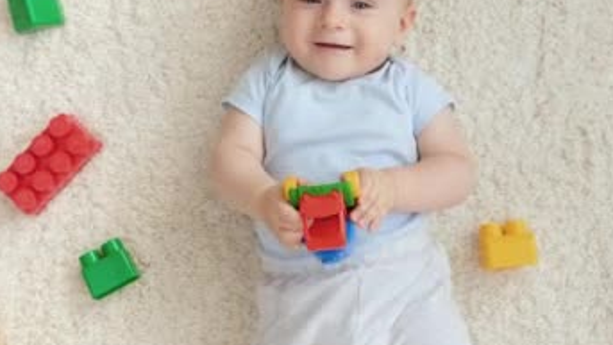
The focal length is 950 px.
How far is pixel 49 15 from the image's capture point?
4.26ft

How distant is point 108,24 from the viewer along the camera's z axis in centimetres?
133

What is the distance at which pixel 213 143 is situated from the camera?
51.3 inches

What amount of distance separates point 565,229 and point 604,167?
103 mm

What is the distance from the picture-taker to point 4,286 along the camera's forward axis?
1.29m

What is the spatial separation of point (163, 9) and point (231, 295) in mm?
409

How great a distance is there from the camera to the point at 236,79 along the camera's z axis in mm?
1321

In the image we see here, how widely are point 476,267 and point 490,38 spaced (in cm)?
32

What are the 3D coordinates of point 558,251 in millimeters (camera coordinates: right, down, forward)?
(343, 107, 1282)

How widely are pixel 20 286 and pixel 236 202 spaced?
1.12 feet

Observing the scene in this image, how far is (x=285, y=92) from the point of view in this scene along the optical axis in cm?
121

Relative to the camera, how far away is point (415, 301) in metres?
1.18

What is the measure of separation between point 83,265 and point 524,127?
2.05 feet

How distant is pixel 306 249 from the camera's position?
115 cm

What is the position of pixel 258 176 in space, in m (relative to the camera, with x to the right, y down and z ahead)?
(-0.06, 0.00, 1.16)

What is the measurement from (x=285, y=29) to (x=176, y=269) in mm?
359

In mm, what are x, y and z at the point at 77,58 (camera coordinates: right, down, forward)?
(-319, -160, 1325)

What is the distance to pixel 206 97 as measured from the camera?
132 cm
